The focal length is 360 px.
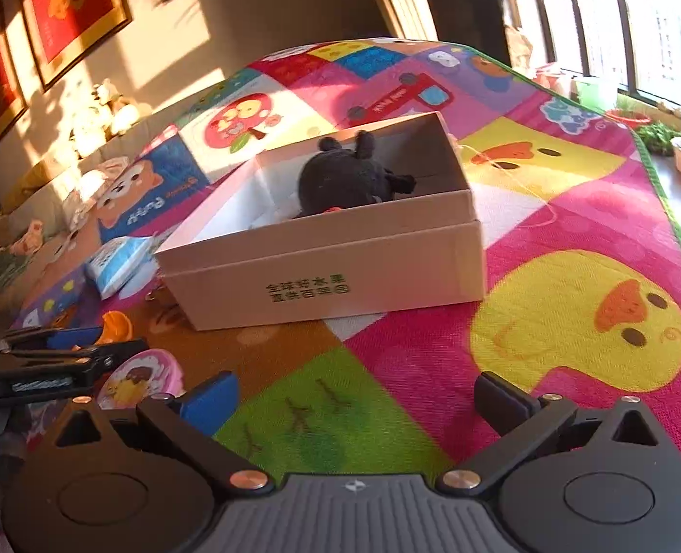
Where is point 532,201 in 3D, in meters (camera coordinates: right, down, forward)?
(0.153, -0.061, 0.255)

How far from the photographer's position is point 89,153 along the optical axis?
4.384 feet

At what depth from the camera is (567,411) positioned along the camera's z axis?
7.1cm

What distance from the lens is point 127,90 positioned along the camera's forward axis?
4.357 ft

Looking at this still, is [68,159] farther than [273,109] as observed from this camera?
Yes

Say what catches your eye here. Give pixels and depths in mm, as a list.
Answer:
- box (331,271): 196 mm

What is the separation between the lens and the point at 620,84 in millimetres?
1842

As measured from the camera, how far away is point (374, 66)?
1.741 ft

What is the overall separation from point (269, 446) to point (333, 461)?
0.114 feet

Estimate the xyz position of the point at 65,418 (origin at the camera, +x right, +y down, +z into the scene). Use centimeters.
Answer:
(-6.7, 3.3, 6.3)

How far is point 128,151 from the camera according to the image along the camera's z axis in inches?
49.50

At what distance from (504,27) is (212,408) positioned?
131.0 centimetres

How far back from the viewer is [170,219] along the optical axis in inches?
18.53

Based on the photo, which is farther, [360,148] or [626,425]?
[360,148]

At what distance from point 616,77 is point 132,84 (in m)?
3.290

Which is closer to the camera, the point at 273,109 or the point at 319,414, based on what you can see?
the point at 319,414

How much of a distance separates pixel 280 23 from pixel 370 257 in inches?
56.68

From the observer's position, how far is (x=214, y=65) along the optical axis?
1.287 m
